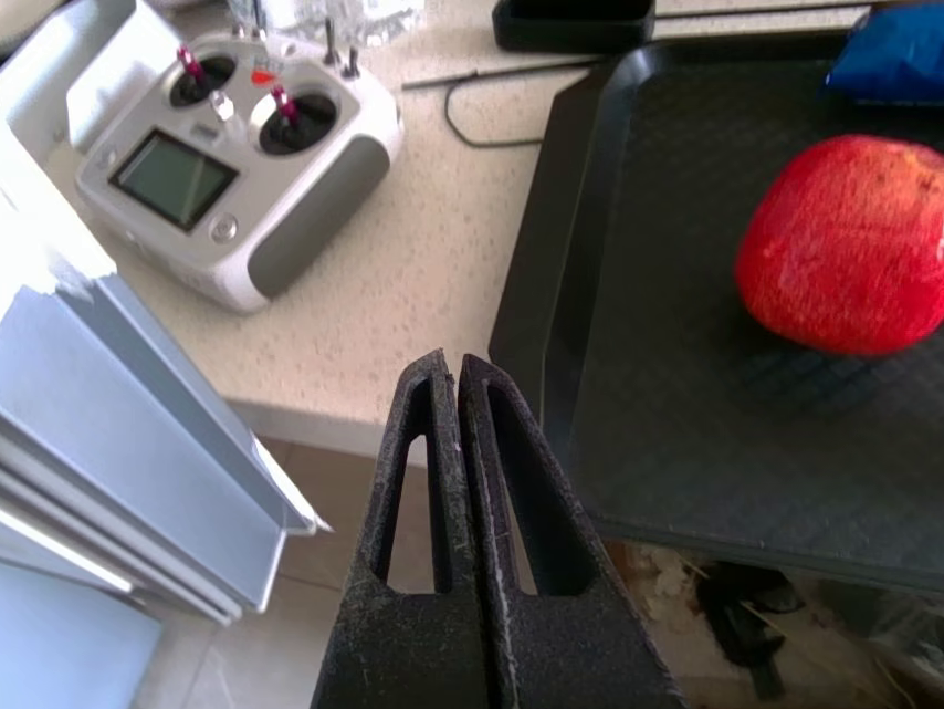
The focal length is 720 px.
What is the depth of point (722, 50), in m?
0.413
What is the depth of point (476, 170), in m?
0.445
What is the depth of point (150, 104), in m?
0.481
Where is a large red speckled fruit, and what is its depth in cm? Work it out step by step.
Position in the image: (860, 247)
Endpoints: (818, 348), (907, 143)
Apparent span = sqrt((907 - 818)**2 + (348 - 143)**2) = 223 px
Physical span ~ 8.0 cm
Depth = focal length * physical span / apparent span = 720 * 8.0 / 223 = 25.8 cm
